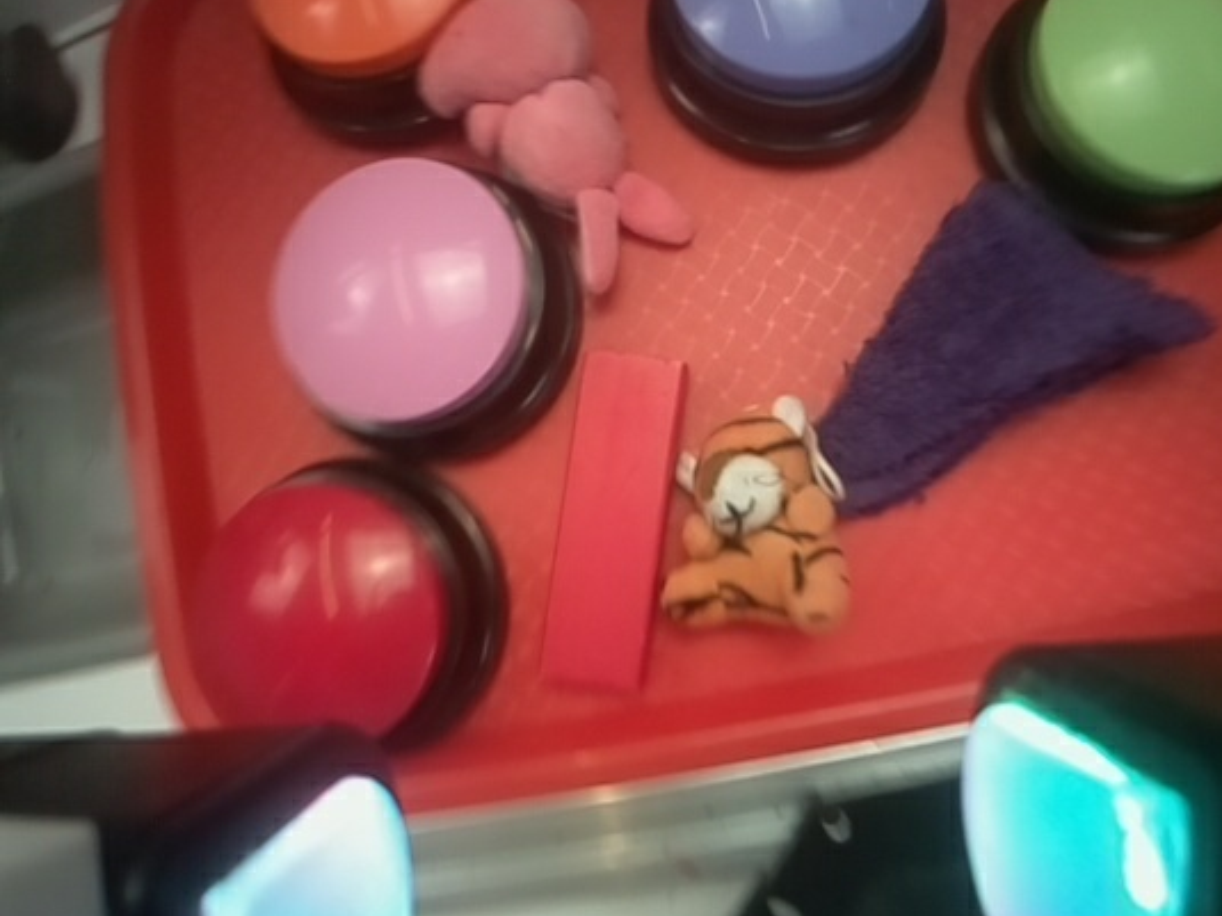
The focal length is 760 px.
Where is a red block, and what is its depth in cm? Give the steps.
Pixel: (613, 519)
Edges: (590, 688), (637, 356)
Size in the image = √((637 − 590)² + (688 − 356)²) = 335 px
Physical size ≈ 9.1 cm
Distance = focal length × physical size ÷ size in the image = 760 × 9.1 ÷ 335 = 20.6 cm
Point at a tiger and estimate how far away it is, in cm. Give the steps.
Pixel: (754, 553)
Edges: (754, 622), (762, 412)
Size in the image = √((762 − 754)² + (622 − 412)²) = 210 px
Physical size ≈ 5.4 cm
Distance = focal length × physical size ÷ size in the image = 760 × 5.4 ÷ 210 = 19.5 cm
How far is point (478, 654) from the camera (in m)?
0.21
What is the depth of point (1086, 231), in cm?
19.8
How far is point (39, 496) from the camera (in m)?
0.23
